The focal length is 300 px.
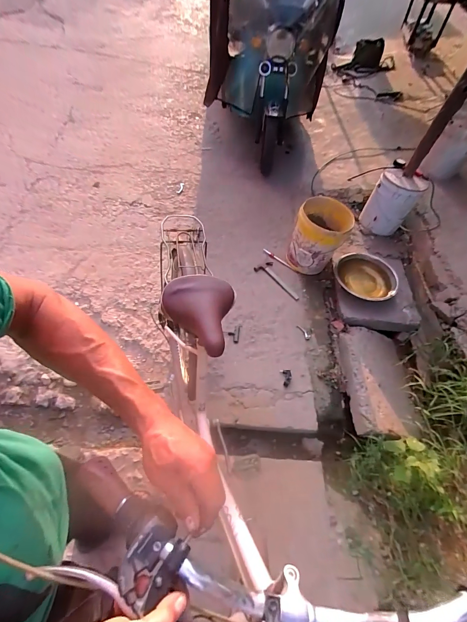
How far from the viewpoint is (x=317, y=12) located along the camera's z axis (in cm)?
166.7

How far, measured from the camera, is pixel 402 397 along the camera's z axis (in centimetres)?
157.7

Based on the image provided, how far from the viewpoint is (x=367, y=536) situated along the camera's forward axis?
45.54 inches

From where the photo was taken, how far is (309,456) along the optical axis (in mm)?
1395

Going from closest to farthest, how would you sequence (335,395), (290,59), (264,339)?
1. (335,395)
2. (264,339)
3. (290,59)

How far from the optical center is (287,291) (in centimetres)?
184.0

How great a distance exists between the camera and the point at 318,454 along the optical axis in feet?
4.721

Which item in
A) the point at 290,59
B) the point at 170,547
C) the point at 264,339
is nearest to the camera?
the point at 170,547

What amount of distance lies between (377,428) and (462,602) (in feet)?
4.040

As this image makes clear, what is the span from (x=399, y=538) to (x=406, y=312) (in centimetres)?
115.4

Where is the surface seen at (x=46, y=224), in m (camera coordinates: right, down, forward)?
(-1.258, -0.583, 2.012)

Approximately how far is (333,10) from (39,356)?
7.381 ft

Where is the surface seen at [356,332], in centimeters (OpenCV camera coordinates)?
(71.6, 12.7, 174.6)

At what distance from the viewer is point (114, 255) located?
188.7 cm

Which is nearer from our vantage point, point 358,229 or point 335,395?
point 335,395

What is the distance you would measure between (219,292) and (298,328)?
0.996 m

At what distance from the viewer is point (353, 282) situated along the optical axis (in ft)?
6.141

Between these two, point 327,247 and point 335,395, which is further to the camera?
point 327,247

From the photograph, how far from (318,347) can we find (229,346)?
0.487 metres

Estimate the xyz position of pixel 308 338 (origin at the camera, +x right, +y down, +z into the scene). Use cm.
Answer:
(41.7, 15.3, 166.1)

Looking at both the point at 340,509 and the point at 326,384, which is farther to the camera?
the point at 326,384

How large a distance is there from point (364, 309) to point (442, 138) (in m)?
1.420

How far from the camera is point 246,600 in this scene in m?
0.346
